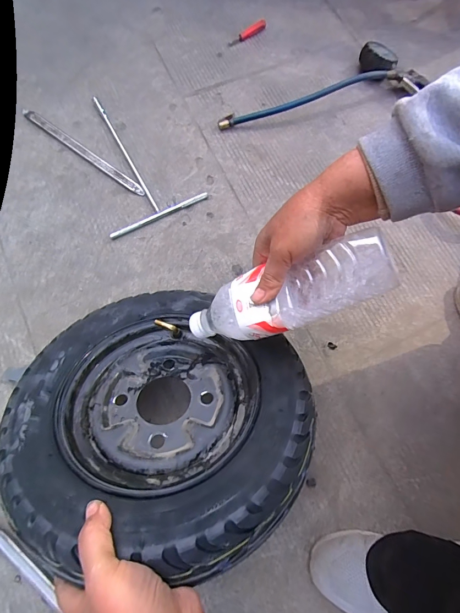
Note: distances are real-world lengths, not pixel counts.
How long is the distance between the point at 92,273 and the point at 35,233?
0.123 metres

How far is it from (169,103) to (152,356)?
499mm

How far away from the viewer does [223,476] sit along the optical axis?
294mm

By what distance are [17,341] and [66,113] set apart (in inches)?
17.05

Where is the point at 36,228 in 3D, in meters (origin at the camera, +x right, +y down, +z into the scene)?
(-0.325, -0.132, 0.559)

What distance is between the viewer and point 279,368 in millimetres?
370

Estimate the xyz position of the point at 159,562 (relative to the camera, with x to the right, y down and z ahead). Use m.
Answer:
(-0.053, 0.193, 0.251)

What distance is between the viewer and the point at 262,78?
2.193ft

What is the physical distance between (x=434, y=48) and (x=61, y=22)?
2.605ft

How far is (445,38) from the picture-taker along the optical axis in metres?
0.734

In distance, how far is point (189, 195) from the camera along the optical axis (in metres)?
0.585

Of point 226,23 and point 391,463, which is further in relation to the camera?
point 226,23

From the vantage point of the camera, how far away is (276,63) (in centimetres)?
68.3

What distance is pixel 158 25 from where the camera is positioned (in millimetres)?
697

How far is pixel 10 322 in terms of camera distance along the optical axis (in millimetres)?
517

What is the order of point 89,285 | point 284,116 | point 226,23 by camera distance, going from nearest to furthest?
1. point 89,285
2. point 284,116
3. point 226,23

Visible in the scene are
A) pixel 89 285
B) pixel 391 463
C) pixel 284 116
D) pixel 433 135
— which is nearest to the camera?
pixel 433 135

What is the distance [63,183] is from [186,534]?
0.574m

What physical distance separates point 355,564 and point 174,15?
40.23 inches

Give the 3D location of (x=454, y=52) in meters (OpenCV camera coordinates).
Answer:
(0.481, -0.546, 0.714)

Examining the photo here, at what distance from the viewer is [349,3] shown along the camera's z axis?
0.747m

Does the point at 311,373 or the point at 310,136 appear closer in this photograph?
the point at 311,373
